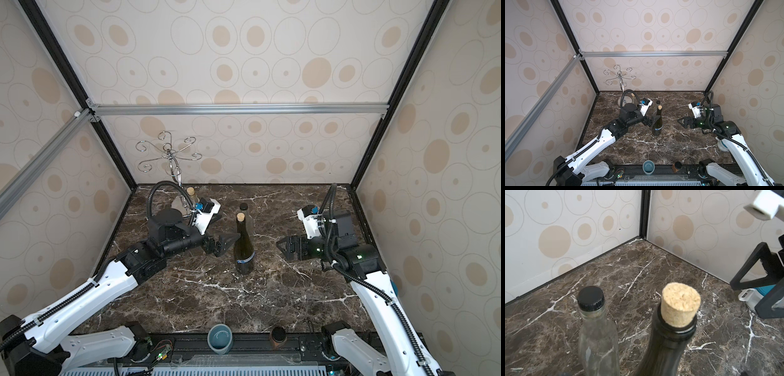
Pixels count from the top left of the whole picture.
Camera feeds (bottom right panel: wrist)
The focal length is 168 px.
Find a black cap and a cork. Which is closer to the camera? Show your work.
Black cap: at (591, 298), depth ≈ 18.5 cm
Cork: at (681, 304), depth ≈ 9.1 cm
Compare the depths: 9.1 < 18.5
Closer: cork
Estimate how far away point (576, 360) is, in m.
0.397
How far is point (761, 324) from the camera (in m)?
0.537
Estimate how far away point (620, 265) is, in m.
0.661
